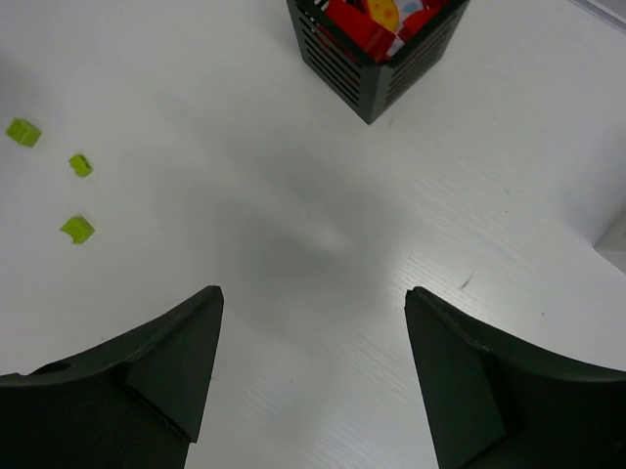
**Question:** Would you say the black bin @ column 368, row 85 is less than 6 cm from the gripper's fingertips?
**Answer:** No.

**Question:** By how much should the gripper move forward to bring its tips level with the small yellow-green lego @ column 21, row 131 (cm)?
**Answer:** Estimated 18.5 cm.

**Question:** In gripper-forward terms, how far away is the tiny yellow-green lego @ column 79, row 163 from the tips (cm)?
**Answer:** 16.7 cm more.

